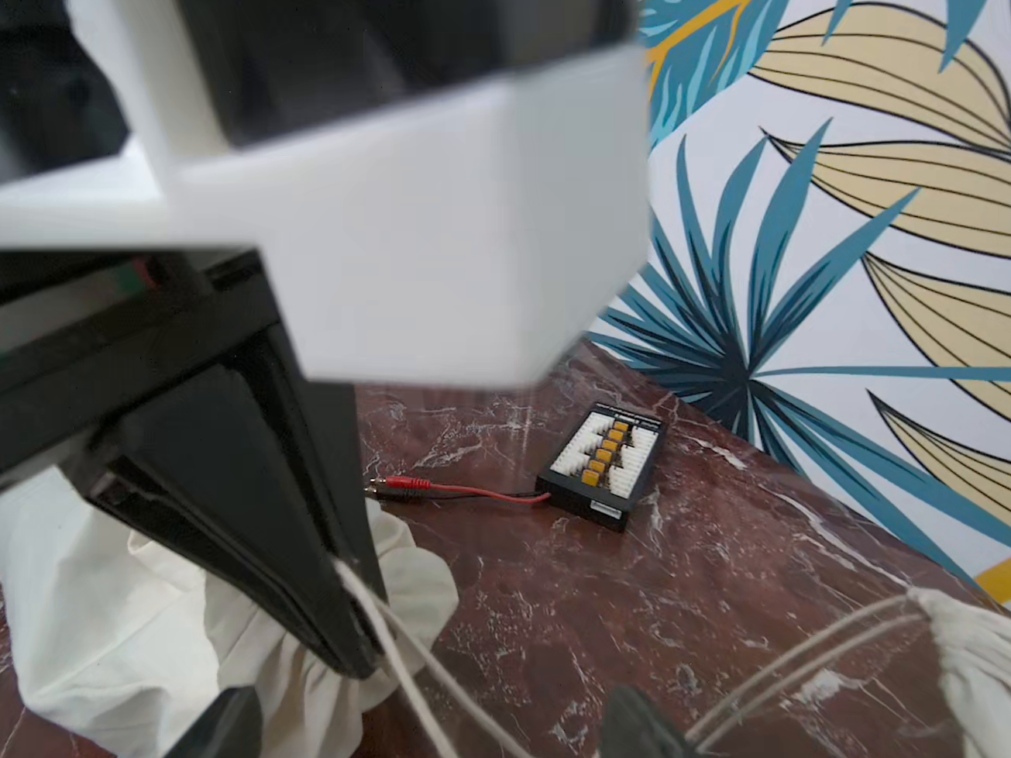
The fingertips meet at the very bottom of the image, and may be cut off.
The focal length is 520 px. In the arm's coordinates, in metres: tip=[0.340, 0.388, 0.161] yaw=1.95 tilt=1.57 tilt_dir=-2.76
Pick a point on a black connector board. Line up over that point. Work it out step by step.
Black connector board: pixel (598, 473)
Where the gripper would land: below the image
Error right in the image ≈ 0.132 m
Error up in the image ≈ 0.265 m
Image right, in the arm's axes = (cos(yaw), sin(yaw)) = (cos(1.95), sin(1.95)) = (-0.370, 0.929)
Image up, in the arm's axes = (-sin(yaw), cos(yaw)) = (-0.929, -0.370)
Move = error right × image right + error up × image up = 0.132 × (-0.370, 0.929) + 0.265 × (-0.929, -0.370) = (-0.295, 0.025) m
New position = tip + move = (0.340, 0.388) + (-0.295, 0.025) = (0.045, 0.413) m
Length of the move = √((-0.295)² + 0.025²) = 0.296 m
Lined up to begin with (within 0.02 m)? 0.296 ≥ 0.02, so no
